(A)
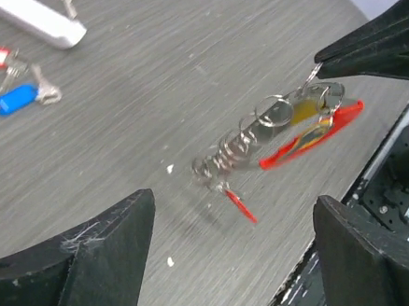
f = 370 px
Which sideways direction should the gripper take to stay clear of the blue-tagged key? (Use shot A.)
Right.
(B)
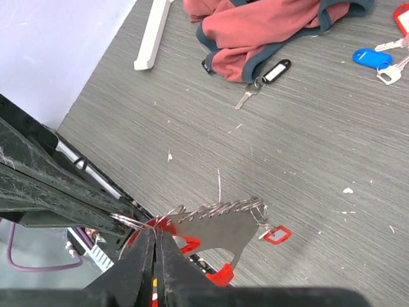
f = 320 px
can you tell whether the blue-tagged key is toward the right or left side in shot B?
Right.
